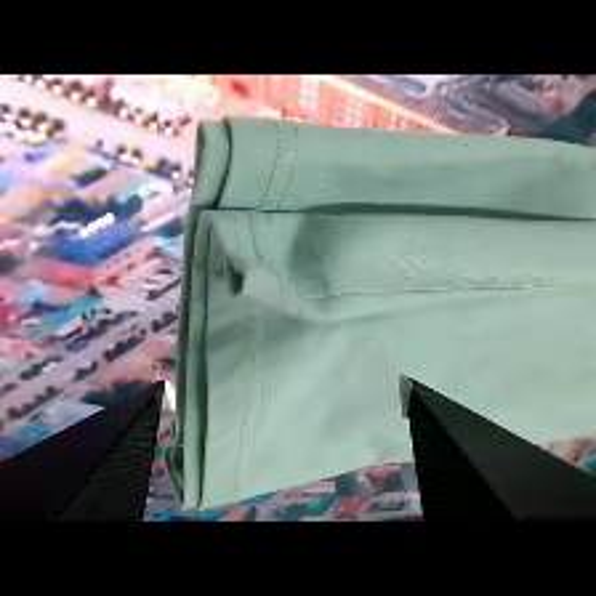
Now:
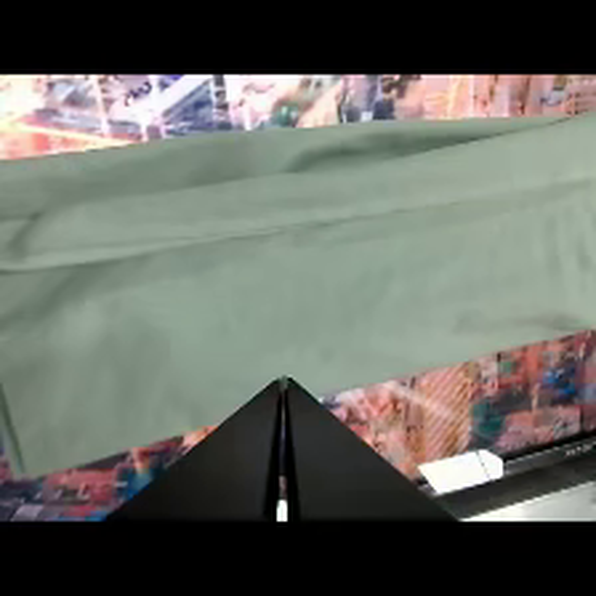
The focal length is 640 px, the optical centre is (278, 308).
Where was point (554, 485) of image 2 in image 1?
out of view
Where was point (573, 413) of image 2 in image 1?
out of view
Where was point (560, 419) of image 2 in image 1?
out of view
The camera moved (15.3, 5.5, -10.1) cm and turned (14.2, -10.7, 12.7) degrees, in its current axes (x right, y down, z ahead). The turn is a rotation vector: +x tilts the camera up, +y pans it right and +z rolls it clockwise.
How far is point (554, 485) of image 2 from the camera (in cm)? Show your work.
Same point in image 1: out of view, so can't triangulate
Depth by eye ≈ 43.1 cm
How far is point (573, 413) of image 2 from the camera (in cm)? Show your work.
Same point in image 1: out of view, so can't triangulate
Depth by eye ≈ 41.3 cm
